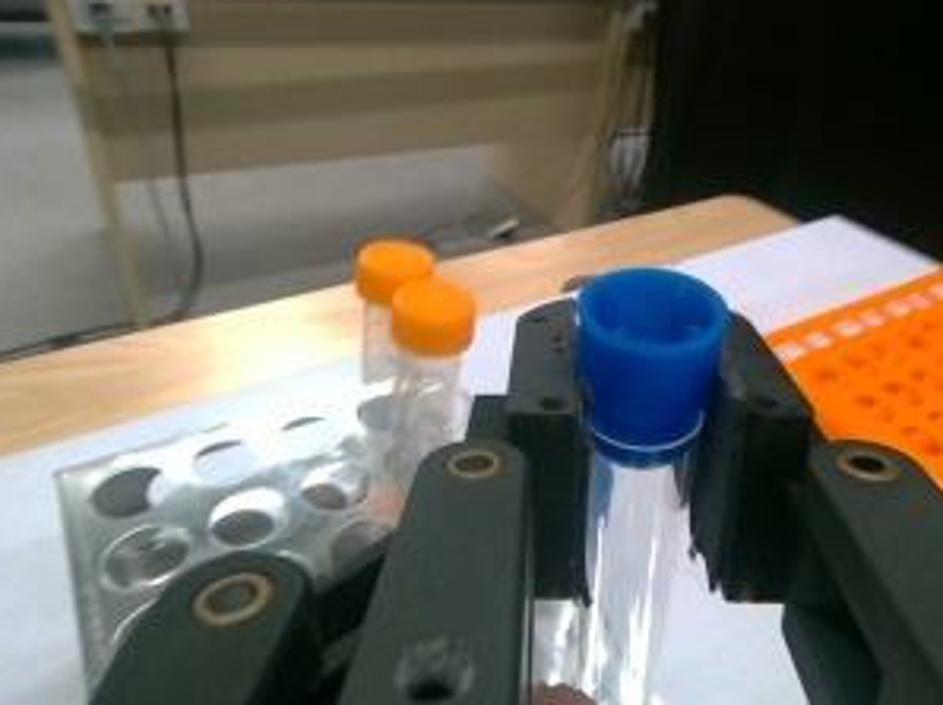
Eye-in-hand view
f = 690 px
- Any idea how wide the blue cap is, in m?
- Roughly 0.018 metres
